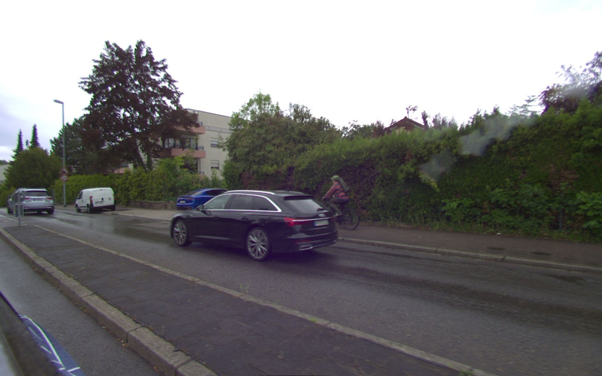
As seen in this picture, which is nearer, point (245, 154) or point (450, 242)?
point (450, 242)

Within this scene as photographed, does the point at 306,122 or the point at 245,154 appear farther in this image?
the point at 245,154

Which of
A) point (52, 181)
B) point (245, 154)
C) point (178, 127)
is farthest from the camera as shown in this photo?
point (52, 181)

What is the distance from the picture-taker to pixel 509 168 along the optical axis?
27.8 feet

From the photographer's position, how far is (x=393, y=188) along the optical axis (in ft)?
35.2

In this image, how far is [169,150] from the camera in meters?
33.8

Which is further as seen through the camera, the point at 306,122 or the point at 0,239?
the point at 306,122

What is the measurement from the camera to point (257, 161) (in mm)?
14539

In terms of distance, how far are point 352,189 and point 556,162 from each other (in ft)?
17.2

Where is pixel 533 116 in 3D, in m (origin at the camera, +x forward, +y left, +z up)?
(8.23, -6.24, 1.81)

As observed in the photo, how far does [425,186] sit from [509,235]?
8.49 feet

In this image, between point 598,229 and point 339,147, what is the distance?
7760mm

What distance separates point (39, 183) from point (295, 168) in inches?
1719

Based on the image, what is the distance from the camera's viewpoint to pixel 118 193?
2557 centimetres

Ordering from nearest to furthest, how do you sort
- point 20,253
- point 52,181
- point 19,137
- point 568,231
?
point 20,253 < point 568,231 < point 52,181 < point 19,137

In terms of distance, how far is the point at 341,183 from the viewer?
10.2m

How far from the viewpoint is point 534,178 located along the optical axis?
26.8 feet

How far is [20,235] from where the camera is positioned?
393 inches

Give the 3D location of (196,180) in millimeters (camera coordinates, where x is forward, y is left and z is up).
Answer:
(25298, 8095, 544)

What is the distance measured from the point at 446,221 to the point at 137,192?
73.9 feet

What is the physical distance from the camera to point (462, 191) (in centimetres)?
936

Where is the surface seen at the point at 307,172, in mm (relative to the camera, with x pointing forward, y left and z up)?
(12808, -443, 571)

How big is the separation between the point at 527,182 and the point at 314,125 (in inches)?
352
